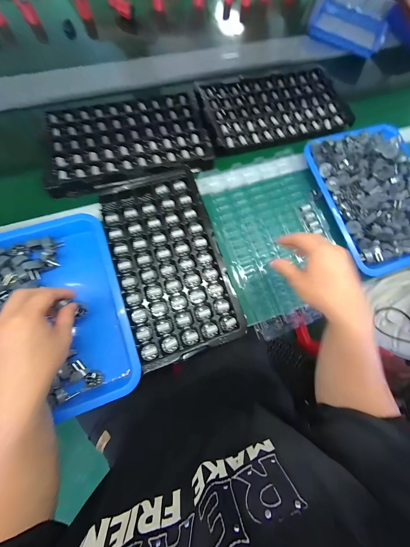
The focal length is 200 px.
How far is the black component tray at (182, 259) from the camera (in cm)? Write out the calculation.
Endpoints: (135, 179), (195, 353)
Real size: about 35.5 cm
Size in pixels = sqrt((195 - 135)^2 + (353 - 179)^2) = 184 px
Depth = focal length * real size / size in pixels = 200 * 35.5 / 184 = 38.6 cm
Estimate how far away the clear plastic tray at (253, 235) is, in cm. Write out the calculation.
Endpoints: (250, 163), (307, 323)
Real size: about 35.9 cm
Size in pixels = sqrt((307 - 250)^2 + (323 - 163)^2) = 170 px
Depth = focal length * real size / size in pixels = 200 * 35.9 / 170 = 42.2 cm
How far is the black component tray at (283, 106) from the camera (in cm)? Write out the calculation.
Endpoints: (203, 121), (340, 97)
Real size: about 34.3 cm
Size in pixels = sqrt((340 - 203)^2 + (121 - 97)^2) = 139 px
Depth = focal length * real size / size in pixels = 200 * 34.3 / 139 = 49.4 cm
